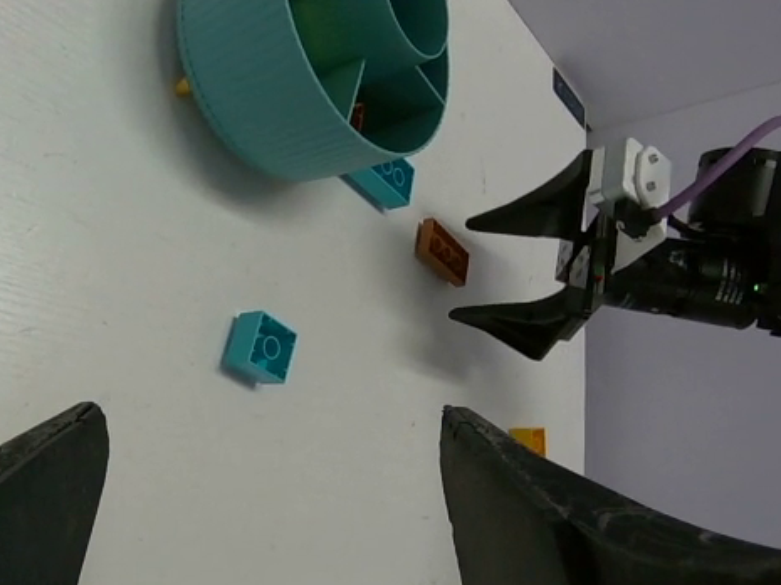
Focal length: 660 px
If the teal divided bowl at pixel (368, 12) stays put, does the orange brick at pixel (439, 251) need a nudge closer to the camera or farther from the camera to meet it?
A. farther B. closer
B.
Up or down in the image: which way must the orange brick at pixel (439, 251) move to reach the teal divided bowl at pixel (368, 12)?
A. down B. up
B.
What direction should the gripper shift laterally to get farther from the teal divided bowl at pixel (368, 12)?
A. right B. left
B.
which direction should the gripper slide sideways so it gets closer to the orange brick at pixel (439, 251)?
A. right B. left
A.
